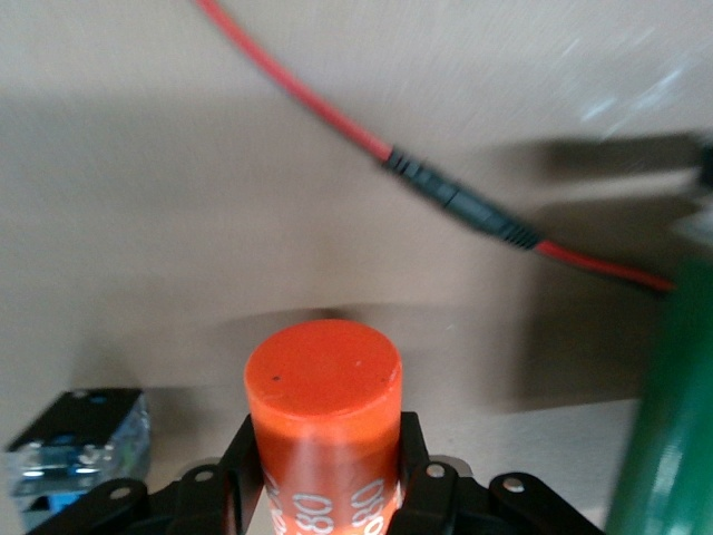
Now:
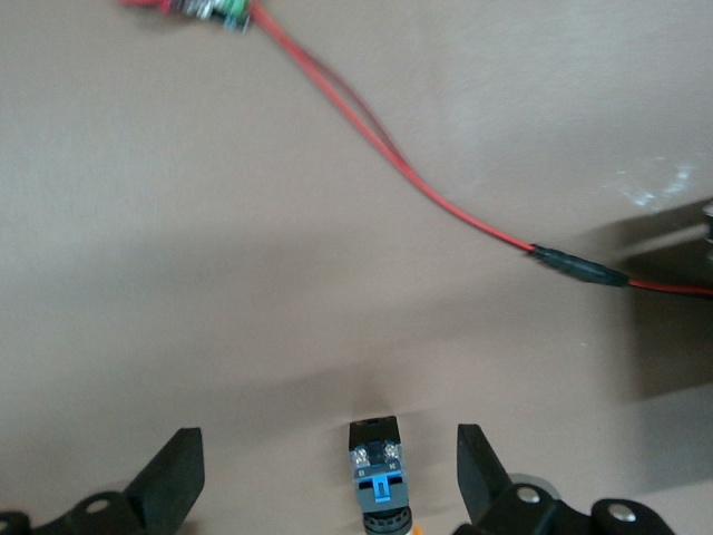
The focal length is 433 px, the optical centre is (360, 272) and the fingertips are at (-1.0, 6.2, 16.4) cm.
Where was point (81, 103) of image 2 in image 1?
out of view
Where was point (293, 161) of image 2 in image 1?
out of view
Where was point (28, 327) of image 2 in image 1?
out of view
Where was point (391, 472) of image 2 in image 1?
[81, 490]
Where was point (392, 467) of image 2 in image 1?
[85, 483]
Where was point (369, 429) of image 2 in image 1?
[79, 409]
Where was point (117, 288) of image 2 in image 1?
out of view
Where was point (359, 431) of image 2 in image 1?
[59, 413]
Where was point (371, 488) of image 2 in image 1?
[48, 511]
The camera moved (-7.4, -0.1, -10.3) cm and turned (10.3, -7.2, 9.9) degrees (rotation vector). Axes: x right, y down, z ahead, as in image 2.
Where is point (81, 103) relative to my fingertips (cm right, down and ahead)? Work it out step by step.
Match in image 1: out of view, so can't triangulate
Depth ≈ 21.9 cm
Right of the camera ≈ -14.2 cm
Down from the camera ≈ -8.7 cm
Offset = (right, down, depth) - fingertips = (-14.2, -8.7, 21.9) - (-1.0, 6.2, 16.4) = (-13.2, -14.9, 5.5) cm
Would closing now pinch that exact spot? no
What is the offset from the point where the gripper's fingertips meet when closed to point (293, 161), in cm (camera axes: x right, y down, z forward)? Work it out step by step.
Match in image 1: out of view, so can't triangulate
Depth ≈ 22.9 cm
Right of the camera = (x - centre x) · depth / focal length = (293 - 360) · 22.9 / 433 = -3.5 cm
Down from the camera = (y - centre y) · depth / focal length = (161 - 272) · 22.9 / 433 = -5.9 cm
Offset = (right, down, depth) - fingertips = (-3.5, -5.9, 22.9) - (-1.0, 6.2, 16.4) = (-2.5, -12.1, 6.5) cm
Would closing now pinch that exact spot? no
